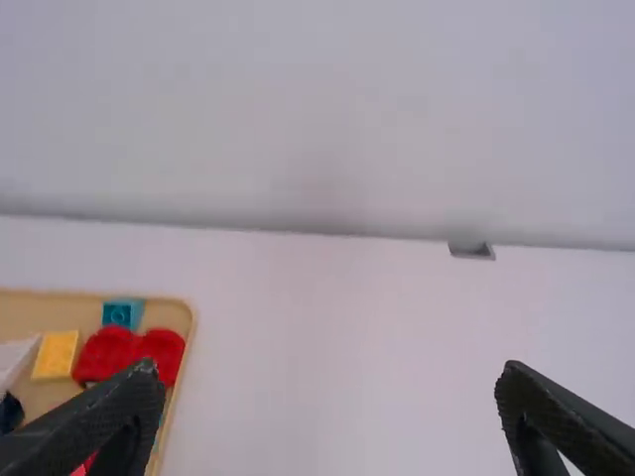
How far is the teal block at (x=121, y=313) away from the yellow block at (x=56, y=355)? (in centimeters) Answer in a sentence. The straight-line distance between the teal block at (x=121, y=313) and the yellow block at (x=56, y=355) is 6.8 centimeters.
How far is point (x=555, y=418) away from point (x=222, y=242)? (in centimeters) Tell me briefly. The straight-line distance between point (x=555, y=418) and point (x=222, y=242) is 49.0 centimeters.
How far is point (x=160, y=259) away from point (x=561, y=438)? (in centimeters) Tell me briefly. The straight-line distance between point (x=160, y=259) and point (x=561, y=438) is 49.7 centimeters.
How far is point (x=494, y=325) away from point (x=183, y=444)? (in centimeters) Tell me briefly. The straight-line distance between point (x=494, y=325) and point (x=183, y=444) is 36.5 centimeters.
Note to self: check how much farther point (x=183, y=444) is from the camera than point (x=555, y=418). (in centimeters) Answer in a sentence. From the viewpoint, point (x=183, y=444) is farther than point (x=555, y=418) by approximately 27.8 centimeters.
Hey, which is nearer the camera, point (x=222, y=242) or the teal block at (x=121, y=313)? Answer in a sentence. Of point (x=222, y=242) and the teal block at (x=121, y=313), the camera is closer to the teal block at (x=121, y=313).
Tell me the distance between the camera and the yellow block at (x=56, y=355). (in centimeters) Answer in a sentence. The yellow block at (x=56, y=355) is at a depth of 37.6 centimeters.
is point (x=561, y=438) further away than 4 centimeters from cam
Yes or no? yes
